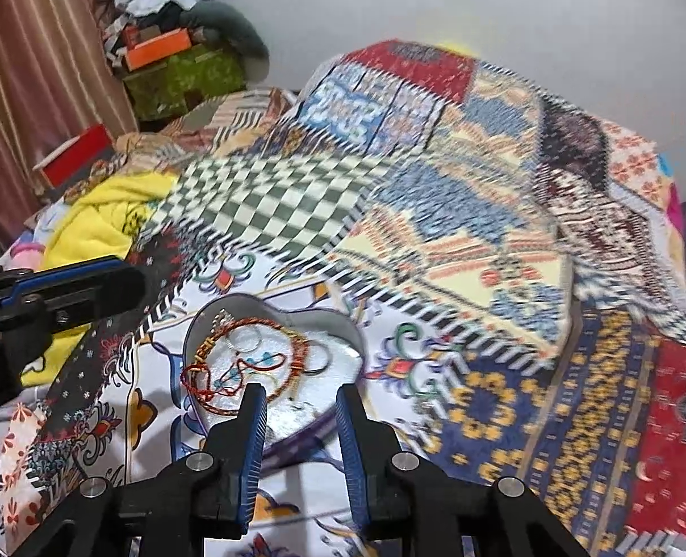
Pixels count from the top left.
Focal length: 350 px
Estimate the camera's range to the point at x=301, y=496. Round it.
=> 6 in
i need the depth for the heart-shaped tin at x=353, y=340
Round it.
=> 7 in
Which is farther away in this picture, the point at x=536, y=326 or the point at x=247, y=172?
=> the point at x=247, y=172
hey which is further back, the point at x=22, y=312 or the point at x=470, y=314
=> the point at x=470, y=314
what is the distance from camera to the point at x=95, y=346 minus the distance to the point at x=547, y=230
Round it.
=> -3 in
